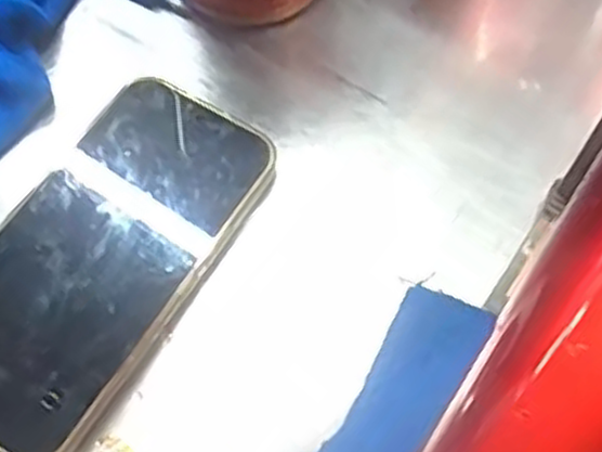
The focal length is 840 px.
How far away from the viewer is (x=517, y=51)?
0.518 metres

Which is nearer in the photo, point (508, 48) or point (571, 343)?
point (571, 343)

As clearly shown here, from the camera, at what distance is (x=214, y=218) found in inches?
13.15

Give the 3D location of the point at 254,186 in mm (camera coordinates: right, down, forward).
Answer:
(-19, -16, 336)

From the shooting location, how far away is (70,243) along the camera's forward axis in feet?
1.064

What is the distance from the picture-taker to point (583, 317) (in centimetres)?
21.5

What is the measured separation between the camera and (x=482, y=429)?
0.705ft

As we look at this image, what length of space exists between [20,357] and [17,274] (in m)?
0.033

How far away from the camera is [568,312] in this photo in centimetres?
21.8

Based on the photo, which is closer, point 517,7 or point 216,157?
point 216,157

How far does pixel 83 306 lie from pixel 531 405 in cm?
17.2

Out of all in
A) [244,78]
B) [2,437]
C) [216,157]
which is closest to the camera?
[2,437]

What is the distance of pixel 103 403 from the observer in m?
0.298

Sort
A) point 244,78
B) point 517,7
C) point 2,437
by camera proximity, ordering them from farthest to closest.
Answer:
point 517,7, point 244,78, point 2,437

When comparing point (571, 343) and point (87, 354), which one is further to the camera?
point (87, 354)

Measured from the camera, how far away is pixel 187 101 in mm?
353

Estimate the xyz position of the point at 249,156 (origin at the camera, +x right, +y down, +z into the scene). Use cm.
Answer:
(-2.1, -2.8, 34.2)

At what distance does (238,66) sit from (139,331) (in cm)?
13.6

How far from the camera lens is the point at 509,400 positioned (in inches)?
8.48

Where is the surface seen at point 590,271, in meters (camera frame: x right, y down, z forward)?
(0.074, 0.012, 0.219)
